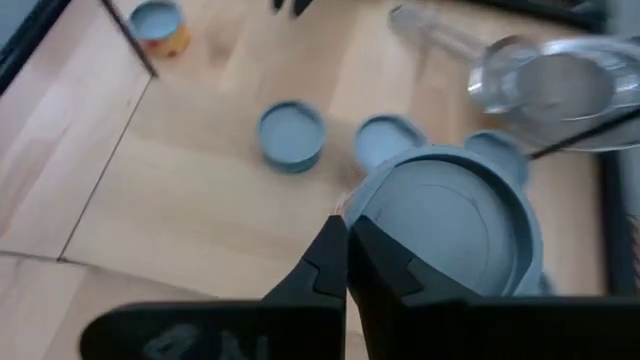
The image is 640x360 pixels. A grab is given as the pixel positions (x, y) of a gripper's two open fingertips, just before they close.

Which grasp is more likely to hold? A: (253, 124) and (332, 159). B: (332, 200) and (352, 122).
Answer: A

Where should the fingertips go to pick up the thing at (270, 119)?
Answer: [[249, 142], [333, 144]]

